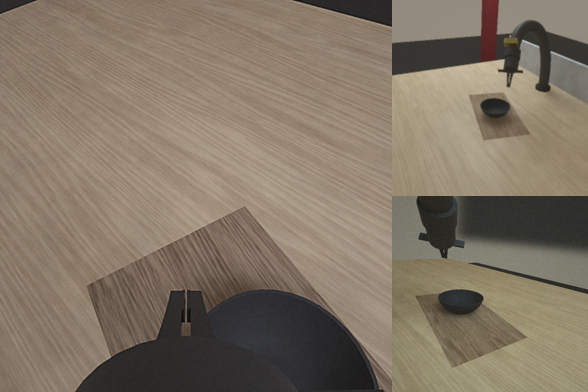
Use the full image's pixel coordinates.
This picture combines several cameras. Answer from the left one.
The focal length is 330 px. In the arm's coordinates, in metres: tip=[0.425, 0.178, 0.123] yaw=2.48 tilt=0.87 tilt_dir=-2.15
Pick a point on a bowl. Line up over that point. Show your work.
Bowl: at (295, 339)
Going straight down, the gripper lands at: (201, 362)
Offset right in the image ≈ 0.081 m
Offset up in the image ≈ 0.019 m
Image right, in the arm's axes = (cos(yaw), sin(yaw)) = (cos(2.48), sin(2.48)) = (-0.789, 0.614)
Image up, in the arm's axes = (-sin(yaw), cos(yaw)) = (-0.614, -0.789)
Move = offset right · image right + offset up · image up = 0.081 · (-0.789, 0.614) + 0.019 · (-0.614, -0.789) = (-0.076, 0.035) m
Goal = tip + move = (0.425, 0.178) + (-0.076, 0.035) = (0.349, 0.213) m
Distance to move = √((-0.076)² + 0.035²) = 0.084 m
Lined up before moving (within 0.02 m)? 0.084 ≥ 0.02, so no
